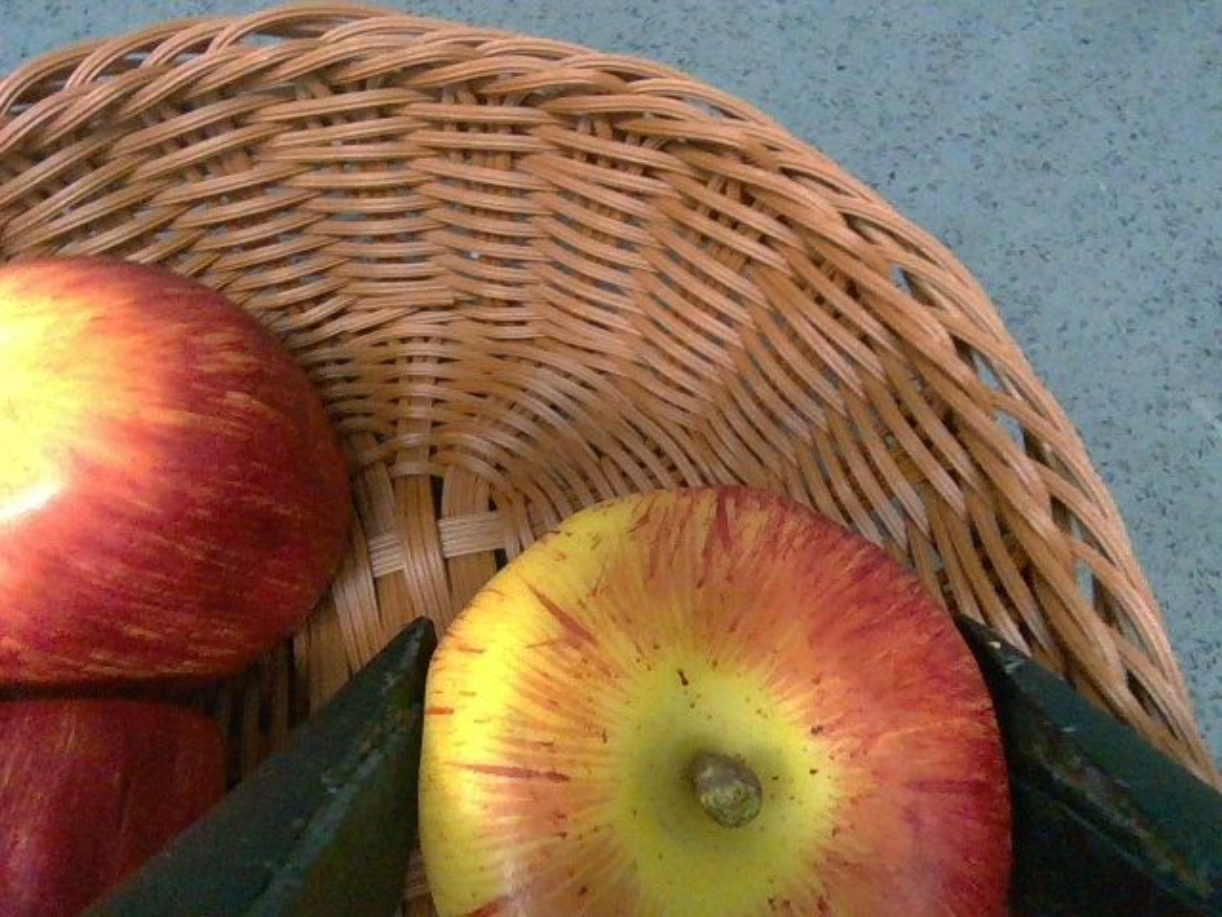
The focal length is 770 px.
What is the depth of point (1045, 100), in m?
0.239
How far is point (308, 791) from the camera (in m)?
0.067
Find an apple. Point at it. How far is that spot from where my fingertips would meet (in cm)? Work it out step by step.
Where the fingertips would meet: pixel (677, 630), depth ~ 10.2 cm
Apple: pixel (718, 648), depth ~ 7.7 cm
Ahead = object depth - fingertip depth = 7.7 - 10.2 = -2.5 cm
Right of the fingertips ~ 0.2 cm
Down from the fingertips ~ -0.3 cm
Total distance = sqrt(ahead**2 + right**2 + down**2) = sqrt((-2.5)**2 + 0.2**2 + (-0.3)**2) = 2.5 cm
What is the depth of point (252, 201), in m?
0.152
